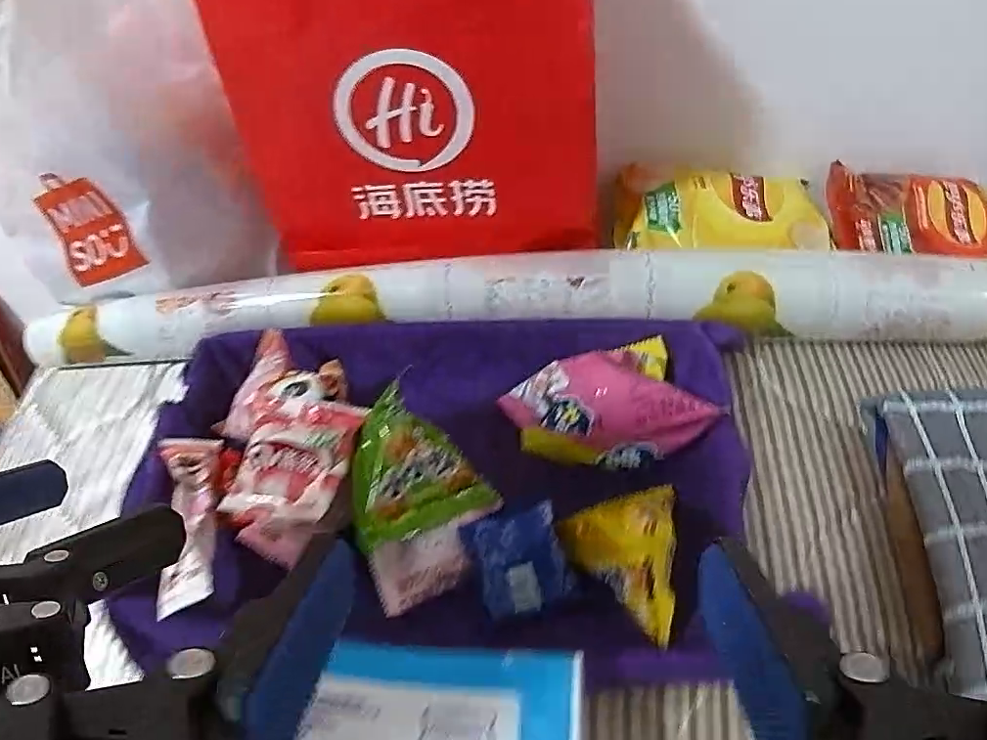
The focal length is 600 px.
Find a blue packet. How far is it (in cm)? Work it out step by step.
Position in the image: (523, 572)
Endpoints: (477, 574), (561, 549)
Apparent span = sqrt((561 - 477)^2 + (574 - 549)^2) = 88 px
True span: about 4.2 cm
Depth = focal length * true span / apparent span = 600 * 4.2 / 88 = 28.6 cm
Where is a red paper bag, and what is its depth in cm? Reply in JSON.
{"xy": [404, 61], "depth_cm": 29.5}
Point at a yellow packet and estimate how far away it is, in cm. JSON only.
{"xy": [692, 206], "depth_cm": 41.3}
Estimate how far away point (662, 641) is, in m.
0.25
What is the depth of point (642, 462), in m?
0.31
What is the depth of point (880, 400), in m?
0.31
